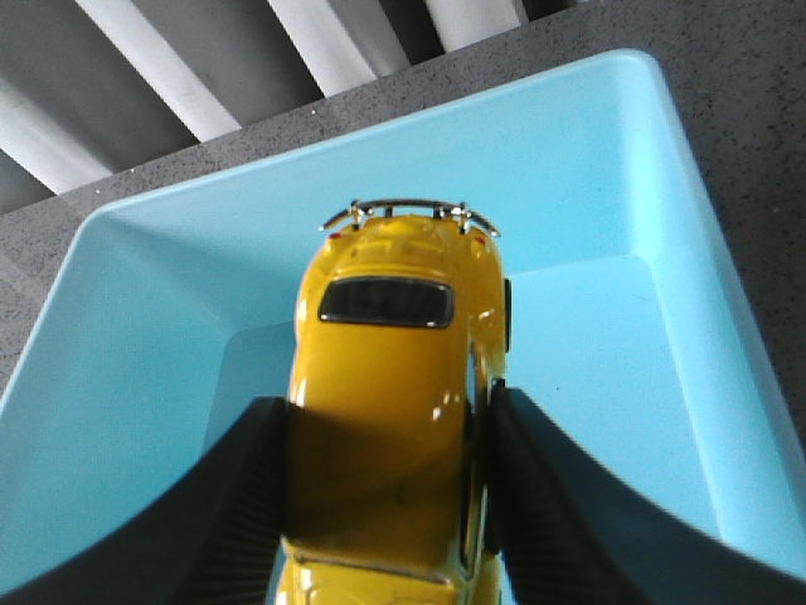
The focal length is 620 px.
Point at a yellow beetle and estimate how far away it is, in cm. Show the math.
Pixel: (401, 328)
Endpoints: (290, 400), (486, 406)
Apparent size = sqrt((486 - 290)^2 + (406 - 400)^2) = 196 px
Physical size: about 3.4 cm
Distance = focal length * physical size / apparent size = 620 * 3.4 / 196 = 10.8 cm
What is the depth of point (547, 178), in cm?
26.1
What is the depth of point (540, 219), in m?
0.28
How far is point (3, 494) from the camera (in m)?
0.24
